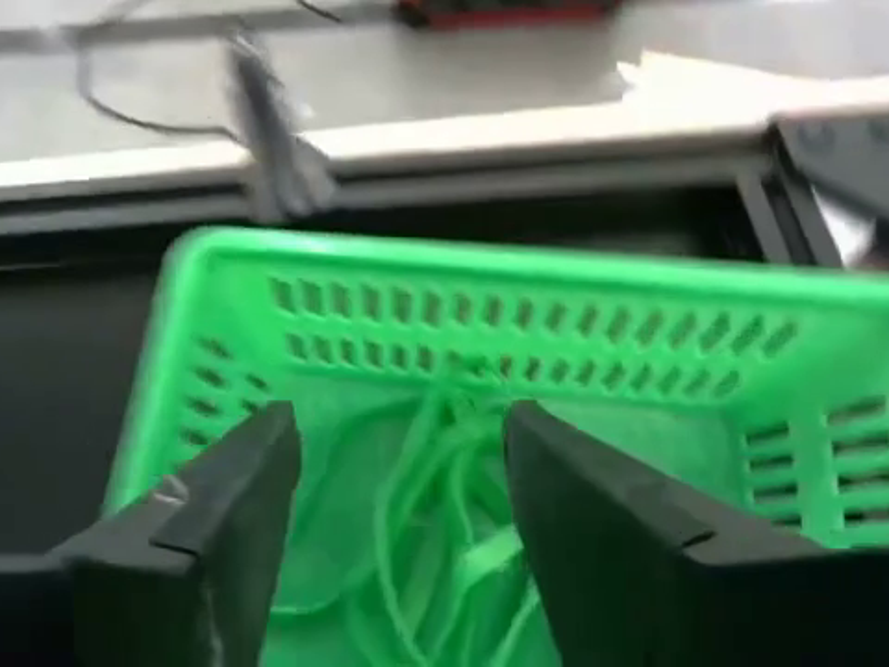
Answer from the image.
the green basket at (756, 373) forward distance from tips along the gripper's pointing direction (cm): 4
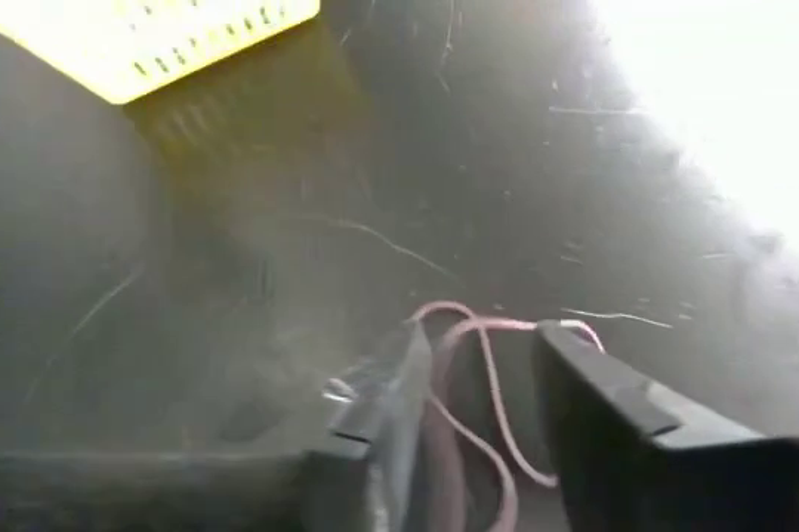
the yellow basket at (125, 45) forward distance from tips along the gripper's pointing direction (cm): 9
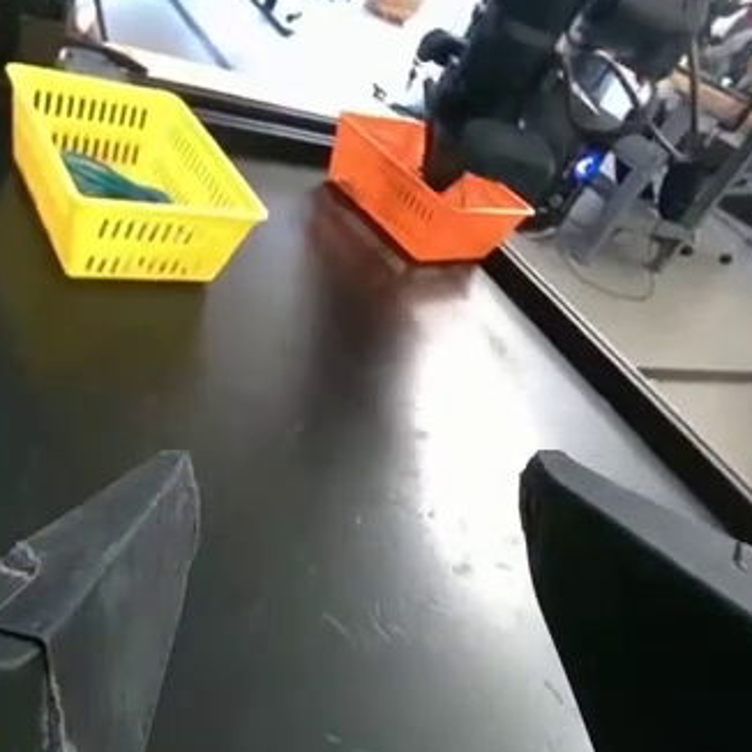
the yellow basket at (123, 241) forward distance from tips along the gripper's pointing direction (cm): 30
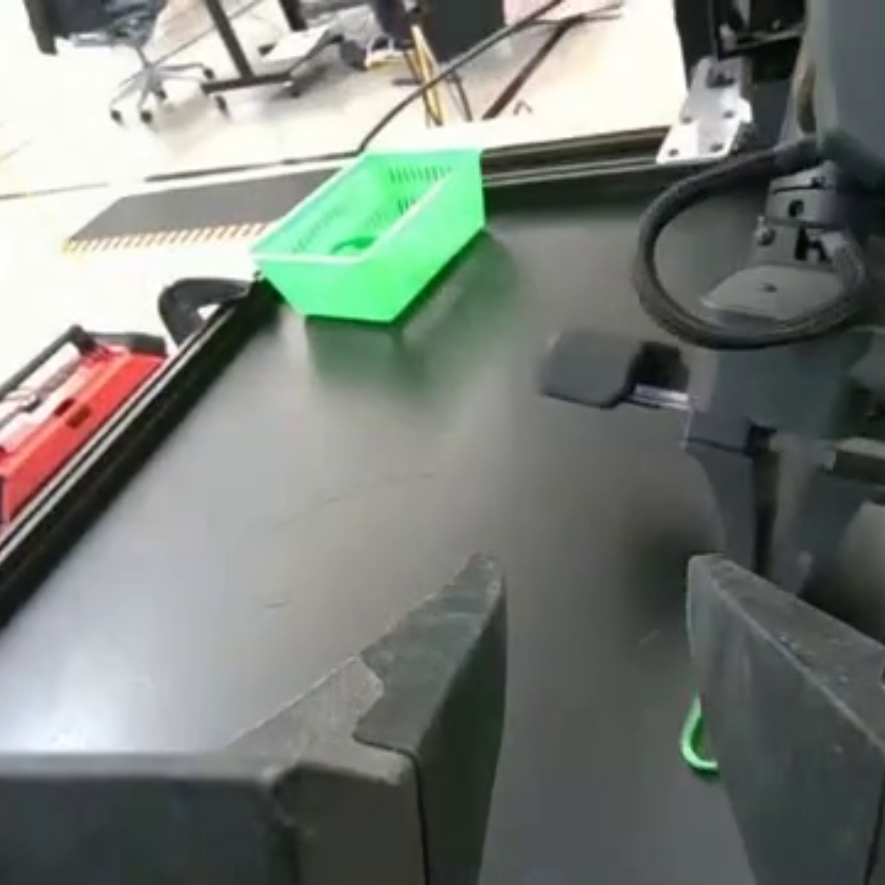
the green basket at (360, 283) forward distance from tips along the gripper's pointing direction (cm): 41
